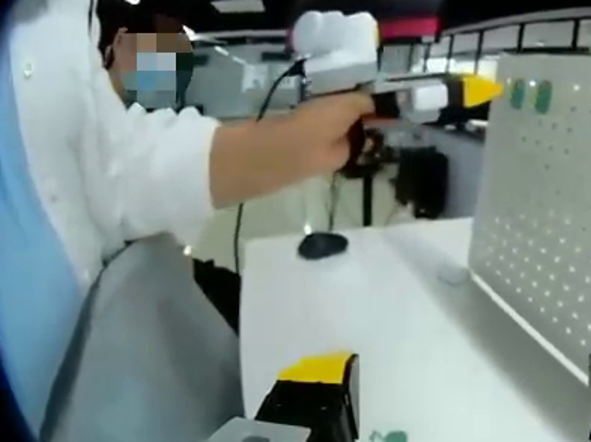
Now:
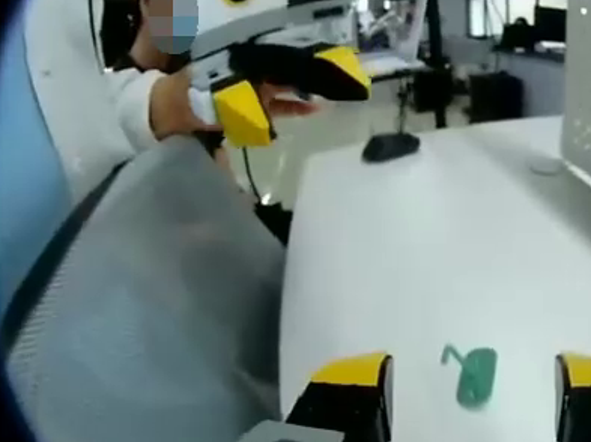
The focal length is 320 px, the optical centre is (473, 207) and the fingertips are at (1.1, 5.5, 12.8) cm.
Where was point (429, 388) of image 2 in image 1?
out of view
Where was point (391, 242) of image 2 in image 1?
[325, 341]
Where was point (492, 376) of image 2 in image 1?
out of view
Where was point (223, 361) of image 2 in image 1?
[198, 431]
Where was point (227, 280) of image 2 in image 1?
[198, 359]
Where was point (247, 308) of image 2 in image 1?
[214, 388]
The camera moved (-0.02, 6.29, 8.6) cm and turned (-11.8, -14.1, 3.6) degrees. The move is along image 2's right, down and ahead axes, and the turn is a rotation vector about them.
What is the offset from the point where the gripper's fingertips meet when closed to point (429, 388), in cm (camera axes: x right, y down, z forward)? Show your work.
Match in image 1: out of view, so can't triangulate
Estimated depth: about 18.3 cm
Right of the camera: about -2.9 cm
Down from the camera: about 11.8 cm
Offset = (right, down, depth) - fingertips = (-2.9, 11.8, 18.3) - (1.1, 5.5, 12.8) = (-4.0, 6.3, 5.5) cm
If I closed now, would that point be between the fingertips? no
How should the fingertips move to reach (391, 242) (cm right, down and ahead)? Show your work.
Match in image 1: (325, 341)
Lens distortion: too large to triangulate
Estimated depth: about 31.7 cm
Right of the camera: about -8.3 cm
Down from the camera: about 3.6 cm
Offset = (right, down, depth) - fingertips = (-8.3, 3.6, 31.7) - (1.1, 5.5, 12.8) = (-9.4, -1.9, 18.9) cm
If I closed now, would that point be between the fingertips? no
